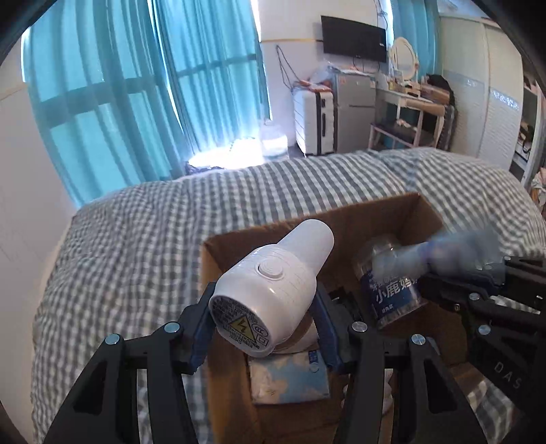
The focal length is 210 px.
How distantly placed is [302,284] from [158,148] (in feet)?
5.30

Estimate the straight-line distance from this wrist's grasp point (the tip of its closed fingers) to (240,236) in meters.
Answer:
0.05

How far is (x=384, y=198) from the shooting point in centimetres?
16.6

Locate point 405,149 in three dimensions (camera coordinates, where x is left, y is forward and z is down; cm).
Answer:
(-32.6, 37.8, -19.5)

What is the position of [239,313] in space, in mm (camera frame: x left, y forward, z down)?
(9, 72, 28)

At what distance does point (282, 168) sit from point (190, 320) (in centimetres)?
36.9

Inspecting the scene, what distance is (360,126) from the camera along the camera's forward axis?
157.9cm

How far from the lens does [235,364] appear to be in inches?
5.90

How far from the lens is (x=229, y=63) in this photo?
4.881 ft

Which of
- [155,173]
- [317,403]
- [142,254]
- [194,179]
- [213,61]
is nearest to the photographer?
[317,403]

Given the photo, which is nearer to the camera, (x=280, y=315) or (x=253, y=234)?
(x=280, y=315)

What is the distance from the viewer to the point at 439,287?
0.310 feet

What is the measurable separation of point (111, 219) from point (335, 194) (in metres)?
0.45

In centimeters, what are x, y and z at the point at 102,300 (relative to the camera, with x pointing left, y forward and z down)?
(24.3, 23.2, 9.9)

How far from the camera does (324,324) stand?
82mm

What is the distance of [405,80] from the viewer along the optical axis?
54.28 inches

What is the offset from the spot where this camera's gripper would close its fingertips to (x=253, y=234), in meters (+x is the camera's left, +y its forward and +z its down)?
(0.009, 0.034, -0.034)

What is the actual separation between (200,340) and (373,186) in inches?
13.56

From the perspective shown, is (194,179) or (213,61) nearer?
(194,179)

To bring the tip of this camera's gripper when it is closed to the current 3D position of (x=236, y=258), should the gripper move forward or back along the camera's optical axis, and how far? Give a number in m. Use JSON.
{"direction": "forward", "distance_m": 0.048}

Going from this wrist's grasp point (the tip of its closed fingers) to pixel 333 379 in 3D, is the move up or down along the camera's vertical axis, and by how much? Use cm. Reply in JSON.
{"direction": "down", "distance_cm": 10.1}

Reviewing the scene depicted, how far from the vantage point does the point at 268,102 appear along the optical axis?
69.59 inches

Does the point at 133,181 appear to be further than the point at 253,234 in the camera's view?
Yes

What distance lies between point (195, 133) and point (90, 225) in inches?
74.06

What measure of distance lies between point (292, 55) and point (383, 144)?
1347mm

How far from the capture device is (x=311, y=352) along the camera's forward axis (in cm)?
16.9

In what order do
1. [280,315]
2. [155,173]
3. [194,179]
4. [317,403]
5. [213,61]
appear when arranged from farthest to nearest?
1. [213,61]
2. [155,173]
3. [194,179]
4. [317,403]
5. [280,315]
